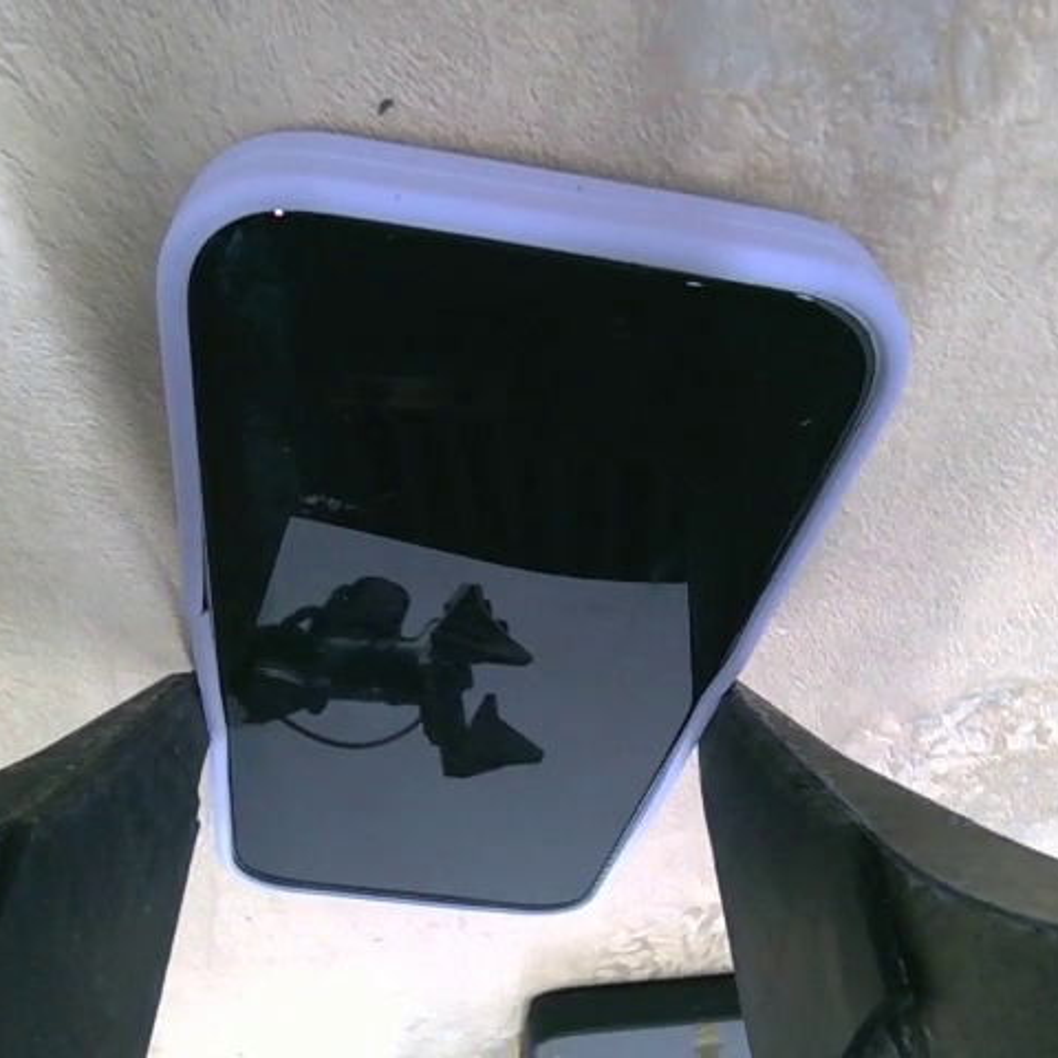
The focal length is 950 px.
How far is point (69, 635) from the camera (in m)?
0.14
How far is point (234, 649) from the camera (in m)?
0.13
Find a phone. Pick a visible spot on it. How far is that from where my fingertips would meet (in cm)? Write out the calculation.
Where the fingertips would meet: pixel (452, 693), depth ≈ 14.8 cm
Phone: pixel (532, 375), depth ≈ 10.0 cm
Forward = object depth - fingertip depth = 10.0 - 14.8 = -4.8 cm
Right of the fingertips ≈ 1.1 cm
Down from the fingertips ≈ -4.1 cm
Straight-line distance = √(forward² + right² + down²) = √((-4.8)² + 1.1² + (-4.1)²) = 6.4 cm
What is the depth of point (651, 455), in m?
0.11
